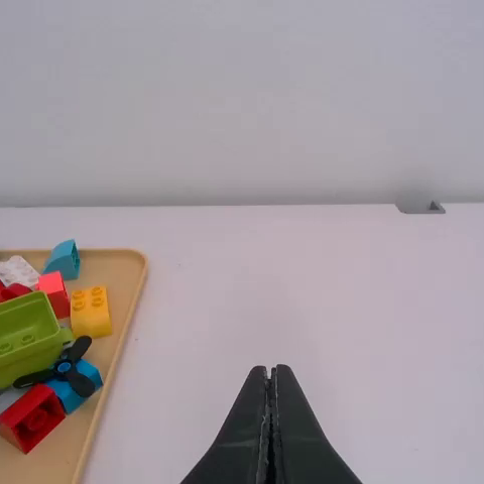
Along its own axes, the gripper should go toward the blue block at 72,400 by 141 millimetres left and 153 millimetres down.
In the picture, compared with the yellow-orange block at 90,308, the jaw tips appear lower.
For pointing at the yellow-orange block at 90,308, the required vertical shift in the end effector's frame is down.
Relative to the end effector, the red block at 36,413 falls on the left.
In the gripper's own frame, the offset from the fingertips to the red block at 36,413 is 156 millimetres left, 146 millimetres down and 117 millimetres forward.
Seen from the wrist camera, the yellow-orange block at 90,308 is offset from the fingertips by 159 millimetres left.
